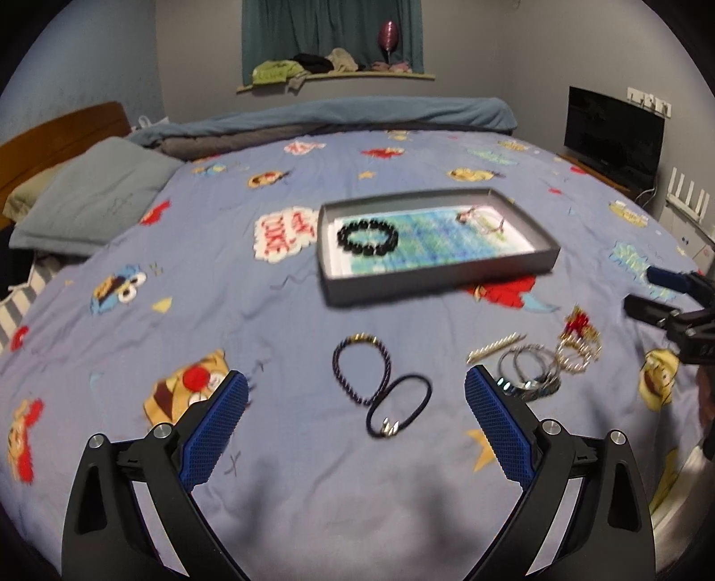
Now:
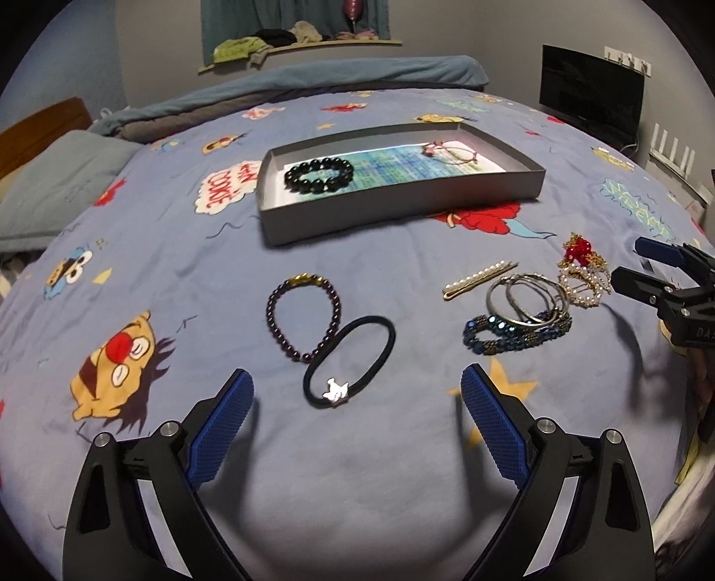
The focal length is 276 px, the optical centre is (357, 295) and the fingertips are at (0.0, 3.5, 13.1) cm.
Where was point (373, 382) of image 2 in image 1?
[415, 422]
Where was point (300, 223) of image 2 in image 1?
[357, 289]
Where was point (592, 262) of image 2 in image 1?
[586, 334]
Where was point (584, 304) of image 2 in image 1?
[573, 370]
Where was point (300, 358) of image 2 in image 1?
[361, 403]
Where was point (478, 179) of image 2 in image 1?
[504, 259]
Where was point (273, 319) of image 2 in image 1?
[338, 369]
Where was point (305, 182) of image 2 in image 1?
[357, 246]
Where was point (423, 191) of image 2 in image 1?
[458, 270]
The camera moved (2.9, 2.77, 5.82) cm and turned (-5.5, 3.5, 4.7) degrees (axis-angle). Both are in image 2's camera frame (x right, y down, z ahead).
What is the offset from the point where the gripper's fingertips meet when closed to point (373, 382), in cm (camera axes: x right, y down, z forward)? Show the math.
In image 1: (415, 422)
Lens distortion: too large to triangulate
Depth ≈ 13.6 cm
Right of the camera ≈ 0.8 cm
Down from the camera ≈ 4.5 cm
From the fingertips = (right, down, depth) − fingertips = (0.8, 4.5, 13.6) − (0.0, 3.5, 13.1) = (0.8, 1.0, 0.5) cm
Would closing now pinch that exact spot? maybe
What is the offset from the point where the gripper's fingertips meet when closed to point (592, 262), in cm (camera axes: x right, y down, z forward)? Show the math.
In image 1: (586, 334)
Lens distortion: too large to triangulate
Depth ≈ 16.6 cm
Right of the camera ≈ 19.5 cm
Down from the camera ≈ -2.7 cm
From the fingertips = (right, down, depth) − fingertips = (19.5, -2.7, 16.6) − (0.0, 3.5, 13.1) = (19.5, -6.2, 3.5) cm
Would closing now pinch that exact spot? no
